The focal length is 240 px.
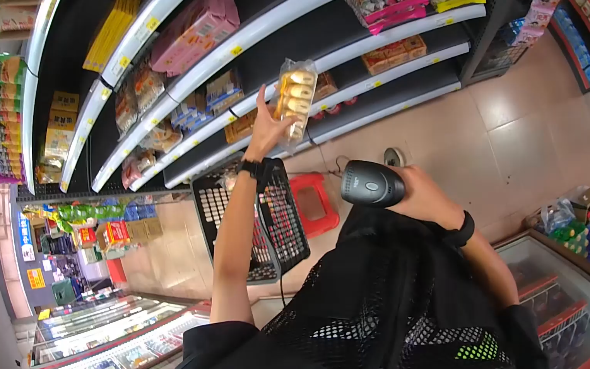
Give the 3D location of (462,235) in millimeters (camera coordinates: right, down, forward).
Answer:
(246, 77, 281)

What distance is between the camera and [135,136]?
2.206 ft

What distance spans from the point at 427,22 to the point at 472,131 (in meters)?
0.952

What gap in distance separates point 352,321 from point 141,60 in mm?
809

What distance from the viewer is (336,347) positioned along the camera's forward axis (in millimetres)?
192

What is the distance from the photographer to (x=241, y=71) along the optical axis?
2.251 ft

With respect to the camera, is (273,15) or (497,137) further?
(497,137)

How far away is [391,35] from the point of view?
51.3 cm

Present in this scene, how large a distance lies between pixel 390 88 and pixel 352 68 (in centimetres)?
44.6

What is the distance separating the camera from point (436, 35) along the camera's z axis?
24.38 inches

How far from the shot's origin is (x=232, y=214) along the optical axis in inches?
16.58

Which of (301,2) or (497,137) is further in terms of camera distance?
(497,137)

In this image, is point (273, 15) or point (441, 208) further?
point (273, 15)

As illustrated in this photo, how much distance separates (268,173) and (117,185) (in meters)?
1.201

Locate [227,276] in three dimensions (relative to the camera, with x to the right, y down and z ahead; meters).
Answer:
(-0.110, 0.148, 0.353)

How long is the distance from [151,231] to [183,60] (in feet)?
8.060

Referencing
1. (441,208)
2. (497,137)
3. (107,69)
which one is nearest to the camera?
(441,208)

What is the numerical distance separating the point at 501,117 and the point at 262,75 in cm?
139.8

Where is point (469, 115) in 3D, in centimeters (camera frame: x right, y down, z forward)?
(105.1, -41.2, 110.3)

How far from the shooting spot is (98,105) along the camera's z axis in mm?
422

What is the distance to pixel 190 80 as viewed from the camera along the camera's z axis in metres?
0.504

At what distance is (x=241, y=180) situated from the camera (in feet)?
1.463

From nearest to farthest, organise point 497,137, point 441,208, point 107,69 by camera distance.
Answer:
point 441,208
point 107,69
point 497,137
